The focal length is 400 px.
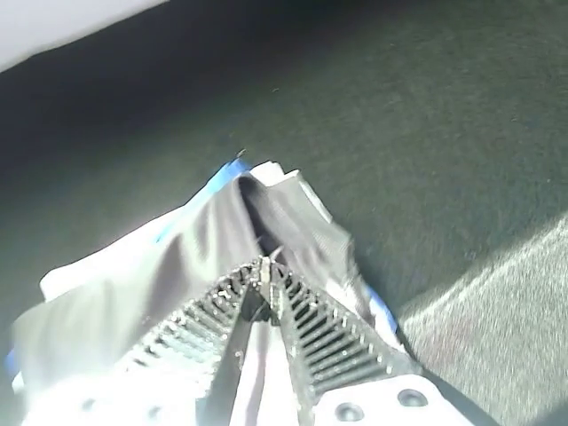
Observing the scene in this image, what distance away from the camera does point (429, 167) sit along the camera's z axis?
0.29 meters

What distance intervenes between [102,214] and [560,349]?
1.040 ft

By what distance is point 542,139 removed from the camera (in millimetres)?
291

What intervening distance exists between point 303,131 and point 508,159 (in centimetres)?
14.7

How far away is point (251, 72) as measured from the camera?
0.31 m

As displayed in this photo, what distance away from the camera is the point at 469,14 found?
0.32 meters

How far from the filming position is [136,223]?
0.28 meters

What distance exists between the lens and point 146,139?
297mm

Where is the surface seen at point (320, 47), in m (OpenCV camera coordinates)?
(0.031, -0.125, 0.314)

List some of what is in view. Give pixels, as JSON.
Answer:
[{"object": "grey shirt", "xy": [178, 257]}]

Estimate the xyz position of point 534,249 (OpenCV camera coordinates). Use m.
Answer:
(0.171, 0.028, 0.272)

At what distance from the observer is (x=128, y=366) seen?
0.277ft

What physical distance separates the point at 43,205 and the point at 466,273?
0.30 meters

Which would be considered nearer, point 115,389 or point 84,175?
point 115,389

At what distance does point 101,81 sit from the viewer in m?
0.31

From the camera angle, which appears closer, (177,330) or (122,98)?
(177,330)

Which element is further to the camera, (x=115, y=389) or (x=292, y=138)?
(x=292, y=138)

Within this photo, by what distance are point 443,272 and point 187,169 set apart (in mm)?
191
